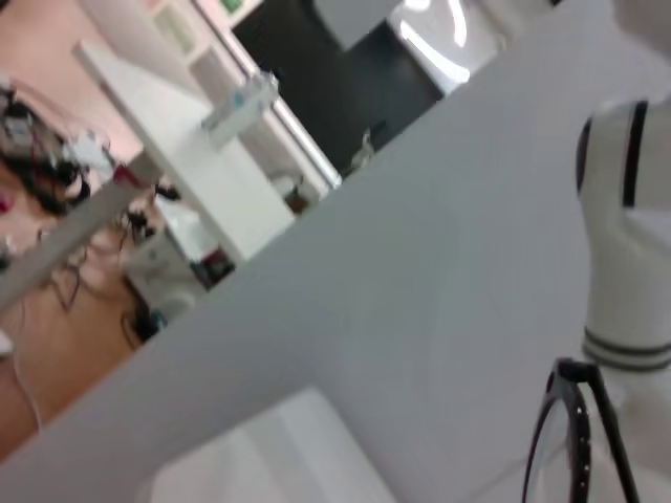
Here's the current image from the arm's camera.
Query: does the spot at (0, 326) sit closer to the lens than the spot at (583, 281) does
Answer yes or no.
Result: no
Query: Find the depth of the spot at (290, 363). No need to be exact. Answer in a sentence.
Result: The spot at (290, 363) lies at roughly 770 mm from the camera.
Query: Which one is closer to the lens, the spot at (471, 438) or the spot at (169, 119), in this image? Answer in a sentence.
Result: Looking at the spot at (471, 438) and the spot at (169, 119), the camera sits closer to the spot at (471, 438).
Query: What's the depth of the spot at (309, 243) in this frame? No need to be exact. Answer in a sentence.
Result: The distance from the camera to the spot at (309, 243) comes out to 764 mm.
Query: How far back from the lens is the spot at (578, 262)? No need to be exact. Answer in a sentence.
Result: In this image, the depth of the spot at (578, 262) is roughly 699 mm.
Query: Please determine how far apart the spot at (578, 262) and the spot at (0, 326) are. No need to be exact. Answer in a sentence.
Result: The spot at (0, 326) lies at a distance from the spot at (578, 262) of about 1250 mm.
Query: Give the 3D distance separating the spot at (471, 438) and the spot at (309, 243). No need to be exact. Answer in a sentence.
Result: As the crow flies, the spot at (471, 438) to the spot at (309, 243) is 291 mm.
